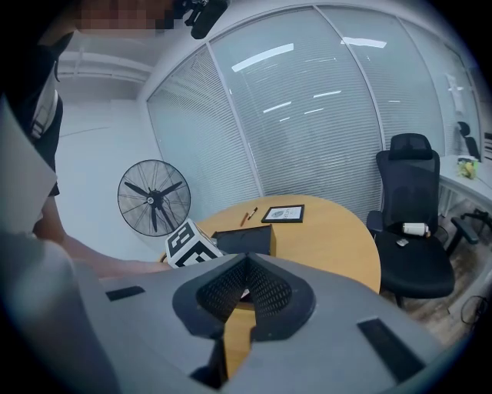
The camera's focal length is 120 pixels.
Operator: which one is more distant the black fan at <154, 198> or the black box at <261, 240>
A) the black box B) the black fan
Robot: B
